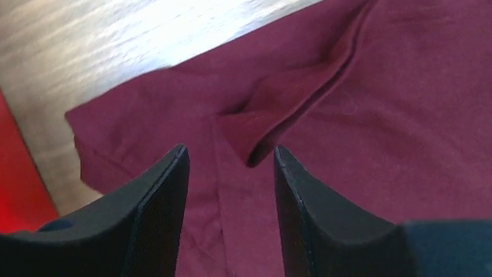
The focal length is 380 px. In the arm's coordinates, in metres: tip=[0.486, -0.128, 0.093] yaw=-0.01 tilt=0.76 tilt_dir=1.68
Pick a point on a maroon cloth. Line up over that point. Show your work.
Maroon cloth: at (405, 86)
Going straight down, the gripper lands at: (239, 136)
Offset right in the image: about 0.085 m
Offset up in the image: about 0.021 m
Image right, in the arm's axes = (cos(yaw), sin(yaw)) = (cos(-0.01), sin(-0.01)) = (1.000, -0.010)
Image up, in the arm's axes = (-sin(yaw), cos(yaw)) = (0.010, 1.000)
Move = offset right * image right + offset up * image up = 0.085 * (1.000, -0.010) + 0.021 * (0.010, 1.000) = (0.085, 0.020) m
New position = tip + move = (0.486, -0.128) + (0.085, 0.020) = (0.571, -0.108) m
Length of the move = sqrt(0.085^2 + 0.020^2) = 0.087 m
Lined up to begin with (within 0.02 m)? 0.087 >= 0.02, so no
